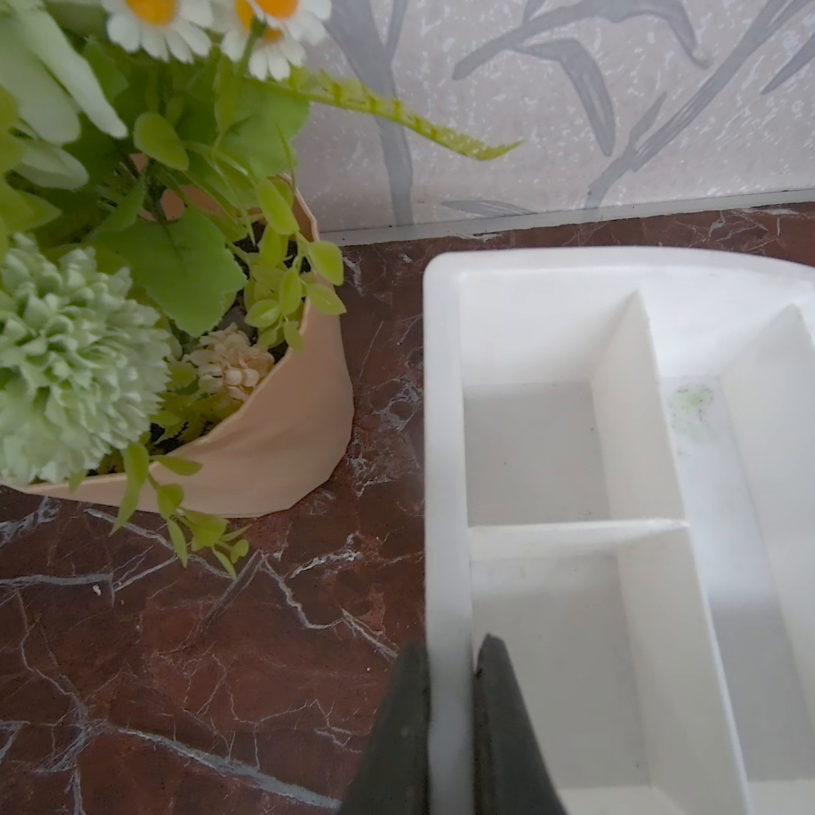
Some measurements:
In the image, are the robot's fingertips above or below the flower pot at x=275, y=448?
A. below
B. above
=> A.
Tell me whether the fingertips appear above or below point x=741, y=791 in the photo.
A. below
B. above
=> B.
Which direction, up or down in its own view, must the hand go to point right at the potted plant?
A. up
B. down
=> A.
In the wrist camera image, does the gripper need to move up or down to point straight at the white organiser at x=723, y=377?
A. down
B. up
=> B.
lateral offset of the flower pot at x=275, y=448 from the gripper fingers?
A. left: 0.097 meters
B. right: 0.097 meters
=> A.
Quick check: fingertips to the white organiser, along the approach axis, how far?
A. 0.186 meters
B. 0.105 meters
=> B.
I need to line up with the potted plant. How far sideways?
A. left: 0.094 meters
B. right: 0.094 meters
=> A.
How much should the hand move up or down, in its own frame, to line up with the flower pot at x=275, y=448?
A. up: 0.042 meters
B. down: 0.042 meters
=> B.
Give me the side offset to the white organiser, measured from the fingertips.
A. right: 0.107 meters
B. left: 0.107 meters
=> A.
